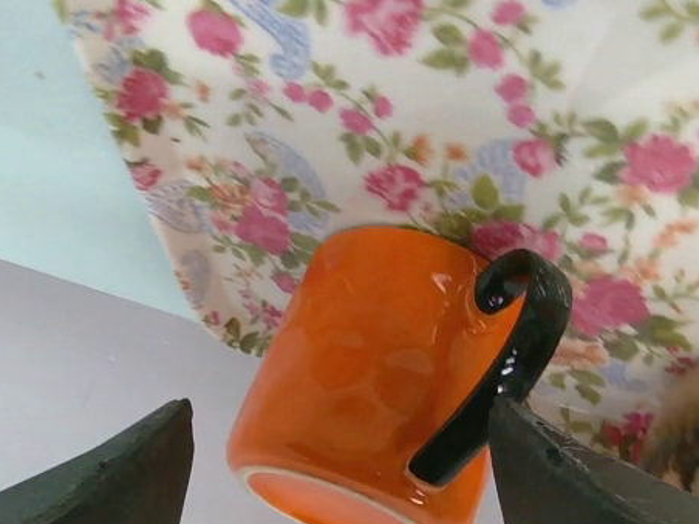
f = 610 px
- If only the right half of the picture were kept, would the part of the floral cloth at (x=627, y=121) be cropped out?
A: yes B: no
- B
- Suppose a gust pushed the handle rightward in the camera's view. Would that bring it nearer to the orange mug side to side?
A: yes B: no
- B
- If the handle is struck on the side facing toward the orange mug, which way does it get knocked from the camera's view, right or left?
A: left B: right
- B
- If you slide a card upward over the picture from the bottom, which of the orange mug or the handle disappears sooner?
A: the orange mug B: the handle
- A
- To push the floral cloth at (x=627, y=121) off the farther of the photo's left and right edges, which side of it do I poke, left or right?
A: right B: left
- A
